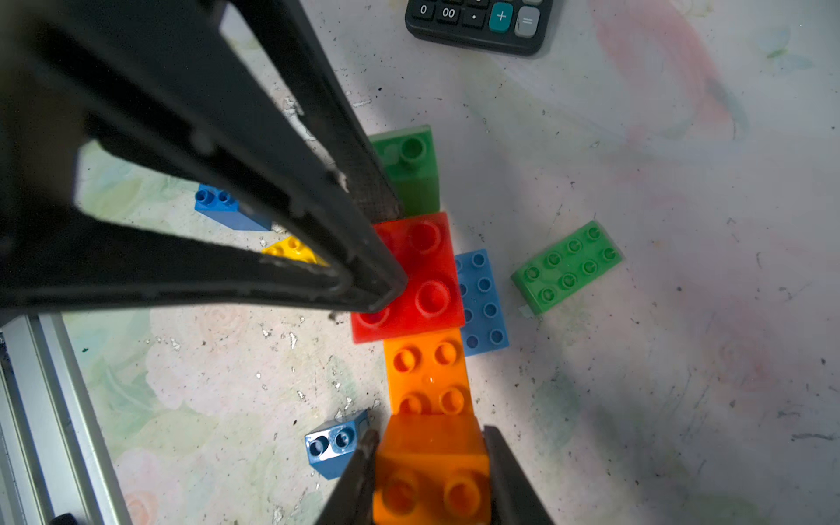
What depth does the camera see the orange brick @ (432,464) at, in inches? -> Approx. 3.0 in
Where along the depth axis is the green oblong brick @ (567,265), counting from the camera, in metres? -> Approx. 0.201 m
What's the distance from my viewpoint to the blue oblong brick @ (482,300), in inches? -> Approx. 7.9 in
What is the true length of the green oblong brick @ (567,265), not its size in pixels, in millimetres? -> Approx. 70 mm
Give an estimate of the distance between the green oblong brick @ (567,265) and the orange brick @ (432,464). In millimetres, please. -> Approx. 165 mm
